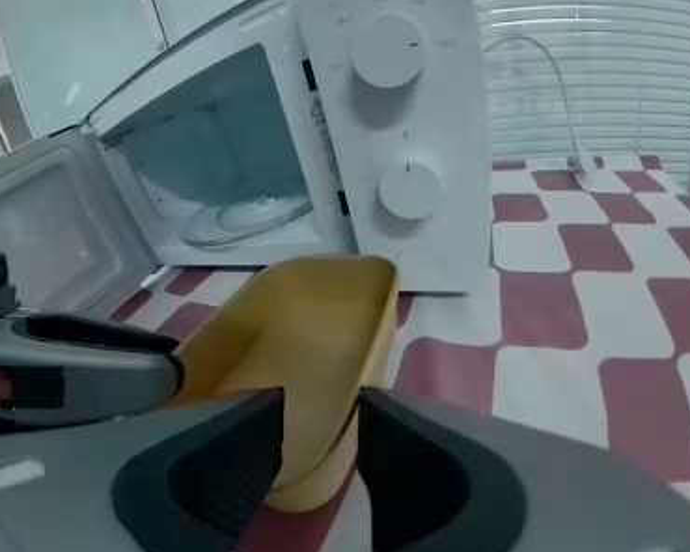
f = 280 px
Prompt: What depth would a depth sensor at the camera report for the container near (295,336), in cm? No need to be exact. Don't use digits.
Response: nineteen centimetres

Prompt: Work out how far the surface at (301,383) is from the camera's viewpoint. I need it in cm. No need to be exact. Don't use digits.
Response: sixteen centimetres

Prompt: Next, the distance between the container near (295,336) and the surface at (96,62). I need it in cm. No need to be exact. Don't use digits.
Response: one hundred six centimetres

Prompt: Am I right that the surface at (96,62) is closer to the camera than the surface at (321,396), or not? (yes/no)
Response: no

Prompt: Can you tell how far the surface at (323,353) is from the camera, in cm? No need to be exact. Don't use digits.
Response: seventeen centimetres

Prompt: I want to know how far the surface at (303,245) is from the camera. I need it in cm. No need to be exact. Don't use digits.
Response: twenty-eight centimetres

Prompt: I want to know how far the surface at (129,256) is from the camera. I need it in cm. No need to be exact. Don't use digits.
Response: thirty-four centimetres

